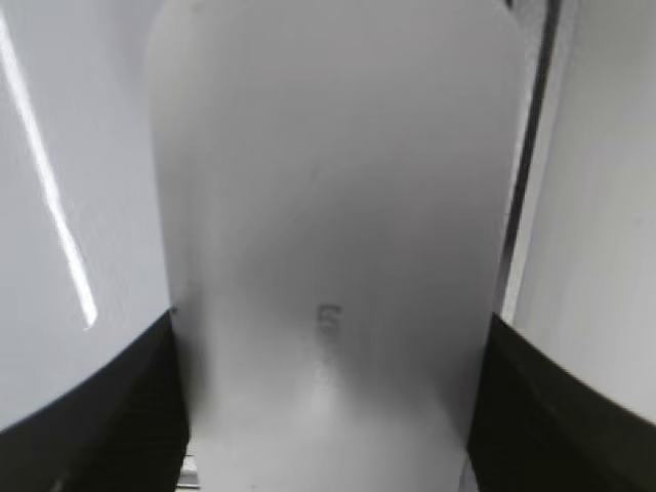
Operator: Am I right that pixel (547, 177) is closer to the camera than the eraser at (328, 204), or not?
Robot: no
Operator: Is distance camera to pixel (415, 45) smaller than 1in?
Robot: no
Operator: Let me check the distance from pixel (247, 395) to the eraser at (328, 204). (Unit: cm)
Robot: 4.8cm
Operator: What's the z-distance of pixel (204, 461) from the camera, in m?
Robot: 0.118m
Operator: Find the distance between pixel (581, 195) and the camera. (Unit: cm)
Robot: 17.3cm
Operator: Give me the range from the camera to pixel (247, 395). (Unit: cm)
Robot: 11.1cm
